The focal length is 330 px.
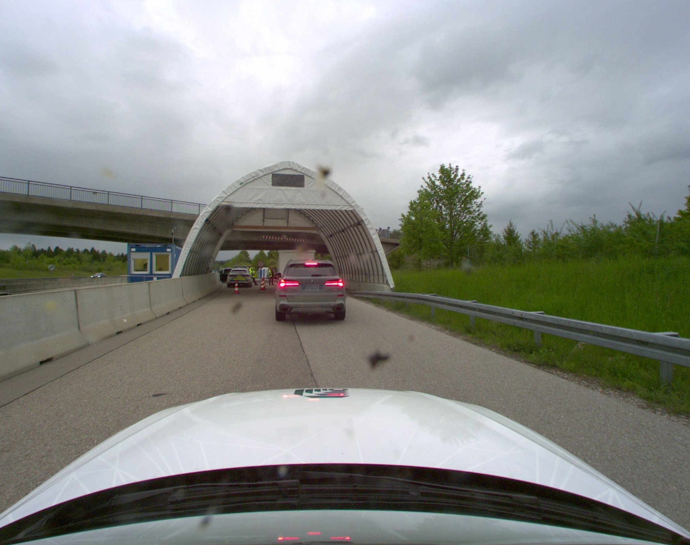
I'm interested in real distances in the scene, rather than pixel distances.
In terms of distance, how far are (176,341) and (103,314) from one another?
6.99 ft

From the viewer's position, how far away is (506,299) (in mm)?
9540

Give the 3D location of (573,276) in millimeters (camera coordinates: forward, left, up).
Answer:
(10044, -6431, -105)

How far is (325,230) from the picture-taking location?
25.8m

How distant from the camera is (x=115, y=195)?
2573 centimetres

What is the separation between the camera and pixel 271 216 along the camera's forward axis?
2549 centimetres

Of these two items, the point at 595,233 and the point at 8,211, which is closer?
the point at 595,233

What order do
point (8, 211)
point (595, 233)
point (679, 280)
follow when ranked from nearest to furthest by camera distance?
point (679, 280) → point (595, 233) → point (8, 211)

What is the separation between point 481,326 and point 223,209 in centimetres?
1521

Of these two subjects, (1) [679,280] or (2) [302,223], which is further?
(2) [302,223]

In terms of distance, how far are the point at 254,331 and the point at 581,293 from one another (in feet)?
25.5

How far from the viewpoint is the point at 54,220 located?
80.4 feet

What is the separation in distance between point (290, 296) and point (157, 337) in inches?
127

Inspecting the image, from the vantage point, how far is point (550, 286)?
31.2 ft

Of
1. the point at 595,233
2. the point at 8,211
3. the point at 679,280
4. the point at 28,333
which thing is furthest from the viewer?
the point at 8,211

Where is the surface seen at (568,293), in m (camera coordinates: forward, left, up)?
(8.81, -5.53, -0.50)

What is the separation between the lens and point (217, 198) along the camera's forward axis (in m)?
14.9

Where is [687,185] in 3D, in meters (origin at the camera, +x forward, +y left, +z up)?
(15.91, -15.00, 3.81)

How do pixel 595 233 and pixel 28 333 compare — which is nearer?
pixel 28 333

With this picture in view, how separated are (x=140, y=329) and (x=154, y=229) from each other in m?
25.7

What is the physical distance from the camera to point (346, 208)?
658 inches

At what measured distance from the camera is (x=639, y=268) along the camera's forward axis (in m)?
8.02

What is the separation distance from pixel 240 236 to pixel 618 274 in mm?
32469
